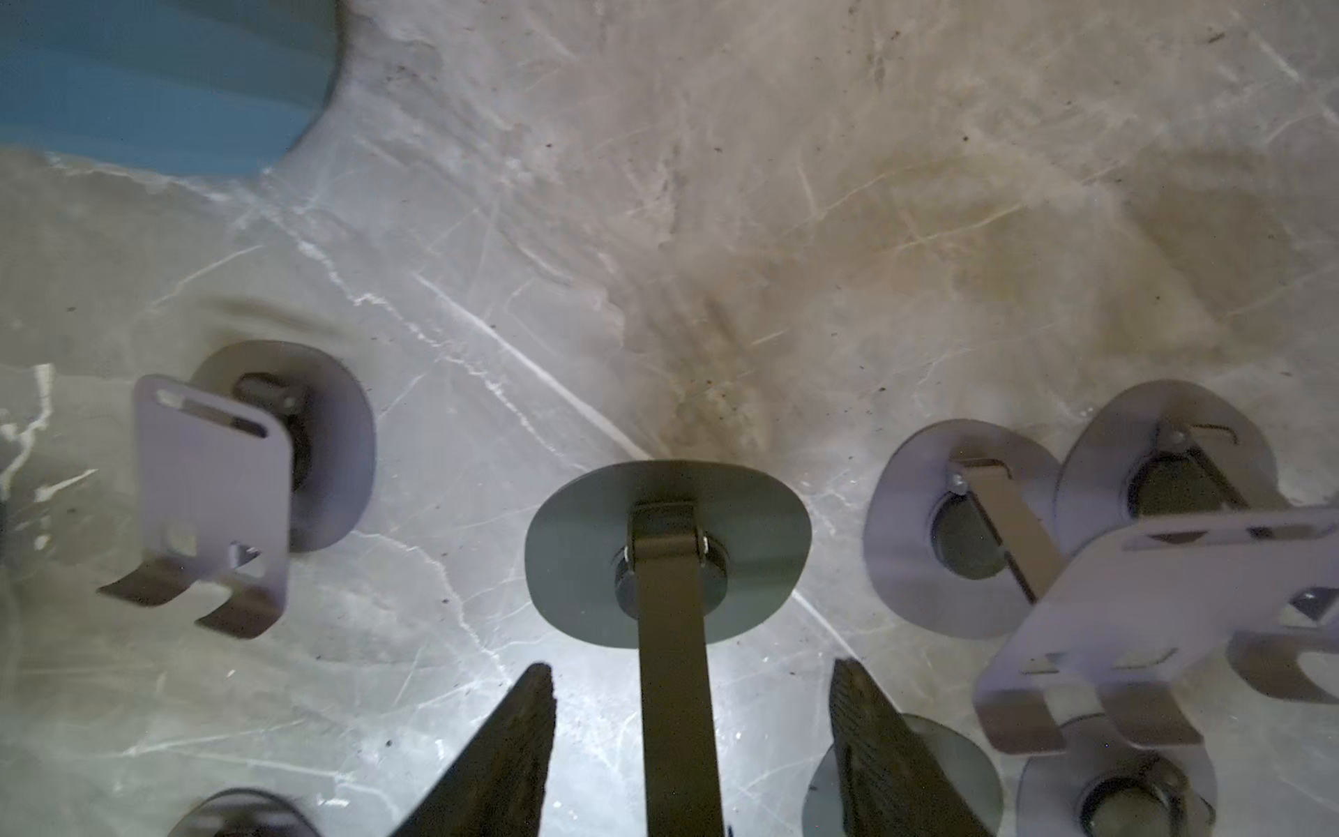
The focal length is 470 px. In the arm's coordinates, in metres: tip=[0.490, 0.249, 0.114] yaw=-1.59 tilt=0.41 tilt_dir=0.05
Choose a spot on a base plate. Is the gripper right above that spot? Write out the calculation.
Base plate: pixel (973, 608)
Spot straight below the gripper: (693, 533)
Gap right in the picture ≈ 0.118 m
Gap up in the picture ≈ -0.029 m
Picture right, in the arm's axes = (cos(yaw), sin(yaw)) = (cos(-1.59), sin(-1.59)) = (-0.019, -1.000)
Picture up, in the arm's axes = (-sin(yaw), cos(yaw)) = (1.000, -0.019)
Move = gap right · picture right + gap up · picture up = 0.118 · (-0.019, -1.000) + (-0.029) · (1.000, -0.019) = (-0.031, -0.117) m
New position = tip + move = (0.490, 0.249) + (-0.031, -0.117) = (0.459, 0.132) m
Length of the move = √((-0.031)² + (-0.117)²) = 0.121 m
Lined up (within 0.02 m)? 0.121 ≥ 0.02, so no
